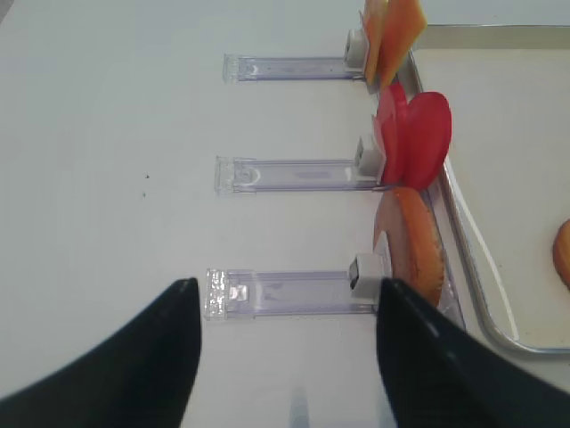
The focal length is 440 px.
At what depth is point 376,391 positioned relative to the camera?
0.290m

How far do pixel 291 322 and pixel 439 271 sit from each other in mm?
121

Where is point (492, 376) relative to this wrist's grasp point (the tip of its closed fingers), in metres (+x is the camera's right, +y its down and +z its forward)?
(0.033, 0.002, -0.049)

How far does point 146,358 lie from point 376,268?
23.3 cm

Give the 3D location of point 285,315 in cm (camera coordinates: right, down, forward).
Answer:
(0.0, 8.9, 32.0)

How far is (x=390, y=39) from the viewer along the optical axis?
1.410ft

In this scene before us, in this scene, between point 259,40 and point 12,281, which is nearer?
point 12,281

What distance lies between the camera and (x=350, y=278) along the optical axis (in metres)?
0.313

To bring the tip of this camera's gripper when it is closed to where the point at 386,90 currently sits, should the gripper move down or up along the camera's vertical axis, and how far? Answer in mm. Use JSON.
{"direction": "up", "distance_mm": 116}

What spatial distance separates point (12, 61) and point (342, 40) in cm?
37.2

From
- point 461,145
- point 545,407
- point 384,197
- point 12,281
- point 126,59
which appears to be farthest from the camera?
point 126,59

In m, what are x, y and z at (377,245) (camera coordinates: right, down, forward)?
(0.065, 0.037, 0.310)

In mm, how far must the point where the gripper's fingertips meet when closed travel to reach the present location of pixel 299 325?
206

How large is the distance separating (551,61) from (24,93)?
1.869ft

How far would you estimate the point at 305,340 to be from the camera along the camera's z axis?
0.310 metres

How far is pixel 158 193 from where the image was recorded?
38.3 centimetres

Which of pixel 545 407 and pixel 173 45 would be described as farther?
pixel 173 45

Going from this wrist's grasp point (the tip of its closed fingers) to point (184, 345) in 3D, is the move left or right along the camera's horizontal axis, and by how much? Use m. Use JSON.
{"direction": "left", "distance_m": 0.025}

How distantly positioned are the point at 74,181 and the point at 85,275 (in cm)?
9.6

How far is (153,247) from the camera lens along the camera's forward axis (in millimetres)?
352

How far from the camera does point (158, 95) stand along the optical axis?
457 mm

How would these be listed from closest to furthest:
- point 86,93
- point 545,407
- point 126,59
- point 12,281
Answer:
point 545,407, point 12,281, point 86,93, point 126,59

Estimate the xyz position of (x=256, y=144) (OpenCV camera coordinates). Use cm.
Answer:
(-2.8, -4.7, 41.8)

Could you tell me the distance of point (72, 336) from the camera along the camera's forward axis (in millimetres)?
310

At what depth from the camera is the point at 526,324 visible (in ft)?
1.055

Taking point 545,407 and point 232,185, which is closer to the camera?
point 545,407

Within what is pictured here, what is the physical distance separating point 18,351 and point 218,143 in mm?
229
